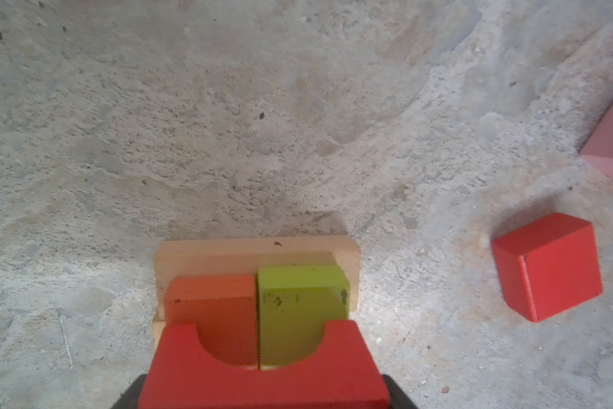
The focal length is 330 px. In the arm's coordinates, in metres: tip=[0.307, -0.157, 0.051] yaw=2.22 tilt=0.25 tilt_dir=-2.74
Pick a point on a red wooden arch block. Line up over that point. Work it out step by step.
Red wooden arch block: at (259, 388)
Spot straight below the gripper: (260, 391)
Gap right in the picture: about -0.001 m
Gap up in the picture: about 0.012 m
Picture right, in the arm's axes = (cos(yaw), sin(yaw)) = (cos(2.22), sin(2.22)) = (-0.605, 0.797)
Picture up, in the arm's axes = (-sin(yaw), cos(yaw)) = (-0.797, -0.605)
Move = gap right * picture right + gap up * picture up = -0.001 * (-0.605, 0.797) + 0.012 * (-0.797, -0.605) = (-0.009, -0.008) m
Goal = tip + move = (0.307, -0.157) + (-0.009, -0.008) = (0.298, -0.165) m
Length of the move = sqrt((-0.009)^2 + (-0.008)^2) = 0.012 m
Already lined up (within 0.02 m)? 0.012 < 0.02, so yes
